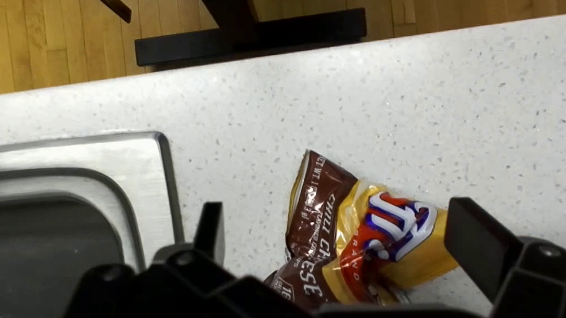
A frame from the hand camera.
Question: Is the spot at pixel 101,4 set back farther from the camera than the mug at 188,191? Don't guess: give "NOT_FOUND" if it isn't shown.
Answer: NOT_FOUND

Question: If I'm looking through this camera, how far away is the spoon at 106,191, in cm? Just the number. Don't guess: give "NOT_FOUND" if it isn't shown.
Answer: NOT_FOUND

Question: I want to know how far the spot at pixel 548,188 is from the camera. Answer in cm. Just the number.
Answer: 28.2

